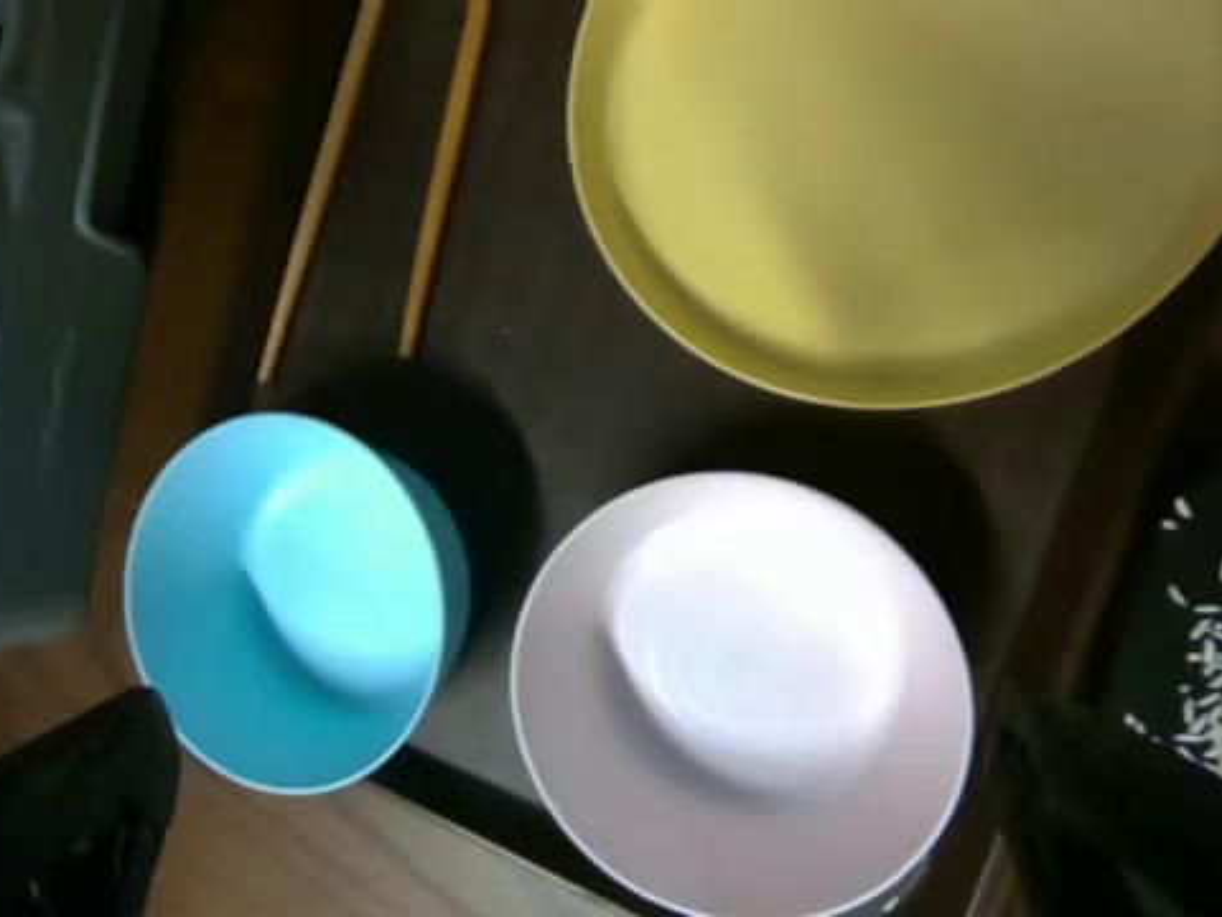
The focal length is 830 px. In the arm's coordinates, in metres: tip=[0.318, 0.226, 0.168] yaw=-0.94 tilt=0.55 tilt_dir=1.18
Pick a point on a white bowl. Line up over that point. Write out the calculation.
White bowl: at (739, 638)
Going straight down, the gripper lands at: (730, 587)
Gap right in the image ≈ 0.002 m
Gap up in the image ≈ -0.016 m
Image right, in the arm's axes = (cos(yaw), sin(yaw)) = (cos(-0.94), sin(-0.94)) = (0.590, -0.808)
Image up, in the arm's axes = (-sin(yaw), cos(yaw)) = (0.808, 0.590)
Move = gap right × image right + gap up × image up = 0.002 × (0.590, -0.808) + (-0.016) × (0.808, 0.590) = (-0.012, -0.011) m
Goal = tip + move = (0.318, 0.226) + (-0.012, -0.011) = (0.306, 0.215) m
Length of the move = √((-0.012)² + (-0.011)²) = 0.016 m
Lined up before the move (within 0.02 m)? 0.016 < 0.02, so yes
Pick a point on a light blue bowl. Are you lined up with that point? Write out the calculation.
Light blue bowl: at (299, 587)
Going straight down, the gripper lands at: (730, 587)
Gap right in the image ≈ -0.158 m
Gap up in the image ≈ -0.008 m
Image right, in the arm's axes = (cos(yaw), sin(yaw)) = (cos(-0.94), sin(-0.94)) = (0.590, -0.808)
Image up, in the arm's axes = (-sin(yaw), cos(yaw)) = (0.808, 0.590)
Move = gap right × image right + gap up × image up = -0.158 × (0.590, -0.808) + (-0.008) × (0.808, 0.590) = (-0.100, 0.123) m
Goal = tip + move = (0.318, 0.226) + (-0.100, 0.123) = (0.218, 0.349) m
Length of the move = √((-0.100)² + 0.123²) = 0.159 m
Lined up (within 0.02 m)? 0.159 ≥ 0.02, so no
